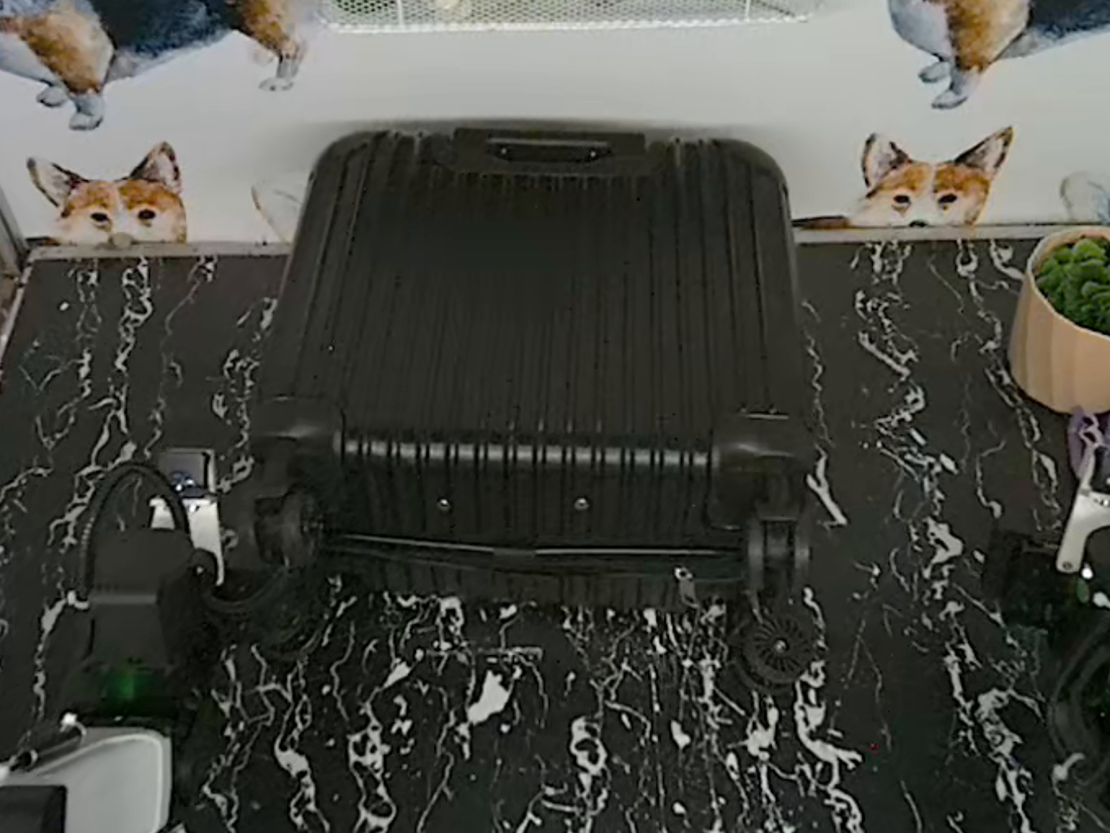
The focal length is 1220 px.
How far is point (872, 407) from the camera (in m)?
1.111
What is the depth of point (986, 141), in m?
1.212
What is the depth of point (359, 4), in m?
0.919
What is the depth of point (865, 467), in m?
1.068
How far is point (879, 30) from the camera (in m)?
1.121
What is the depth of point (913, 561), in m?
1.008
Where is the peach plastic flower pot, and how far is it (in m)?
(1070, 368), 1.039 m
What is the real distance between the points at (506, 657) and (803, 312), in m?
0.459
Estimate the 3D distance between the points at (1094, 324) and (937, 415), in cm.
15.4
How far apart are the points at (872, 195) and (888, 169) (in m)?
0.031
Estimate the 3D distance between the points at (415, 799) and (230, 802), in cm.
13.3
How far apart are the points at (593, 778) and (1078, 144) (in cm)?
79.1
